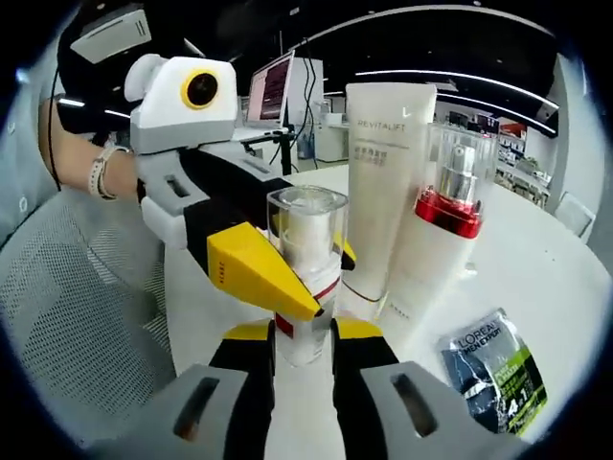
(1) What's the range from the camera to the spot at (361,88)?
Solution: Approximately 3.8in.
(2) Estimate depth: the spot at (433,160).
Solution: It's about 3.3in away.
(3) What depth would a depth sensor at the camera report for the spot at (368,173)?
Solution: Its depth is about 4.4in.
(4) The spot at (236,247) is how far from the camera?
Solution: The depth is 2.8in.
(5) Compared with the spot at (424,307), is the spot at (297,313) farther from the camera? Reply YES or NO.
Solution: NO.
